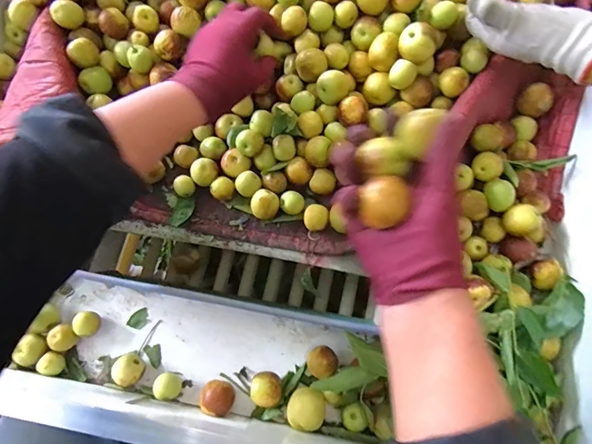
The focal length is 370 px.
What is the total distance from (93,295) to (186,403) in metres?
0.177

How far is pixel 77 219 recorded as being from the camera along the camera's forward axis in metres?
0.278

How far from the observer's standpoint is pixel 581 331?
38.4cm

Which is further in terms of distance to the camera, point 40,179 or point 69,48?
point 69,48

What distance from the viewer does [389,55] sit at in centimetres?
43.7

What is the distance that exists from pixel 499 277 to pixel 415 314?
0.652 feet

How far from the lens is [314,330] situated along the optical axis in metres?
0.439

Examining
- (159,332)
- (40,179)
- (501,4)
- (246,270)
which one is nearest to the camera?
(40,179)

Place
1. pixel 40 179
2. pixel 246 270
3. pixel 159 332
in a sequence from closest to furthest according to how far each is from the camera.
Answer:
pixel 40 179, pixel 159 332, pixel 246 270

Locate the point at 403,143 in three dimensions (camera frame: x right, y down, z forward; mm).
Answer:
(85, -62, 293)

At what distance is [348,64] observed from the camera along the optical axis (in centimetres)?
47.3

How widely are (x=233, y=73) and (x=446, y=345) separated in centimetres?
30.9

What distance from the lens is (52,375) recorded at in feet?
1.359

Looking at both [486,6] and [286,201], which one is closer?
[486,6]

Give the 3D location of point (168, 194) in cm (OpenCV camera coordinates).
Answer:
(-16.6, -3.6, 48.4)

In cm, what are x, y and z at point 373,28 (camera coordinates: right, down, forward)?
(9.5, -23.7, 45.9)

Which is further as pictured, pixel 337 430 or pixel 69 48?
pixel 69 48

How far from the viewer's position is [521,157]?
46.1 cm

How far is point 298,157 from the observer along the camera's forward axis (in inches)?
18.54

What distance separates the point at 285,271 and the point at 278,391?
0.652ft

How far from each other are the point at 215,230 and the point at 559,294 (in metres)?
0.404

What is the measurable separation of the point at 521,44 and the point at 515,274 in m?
0.242

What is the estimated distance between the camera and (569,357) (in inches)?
15.36
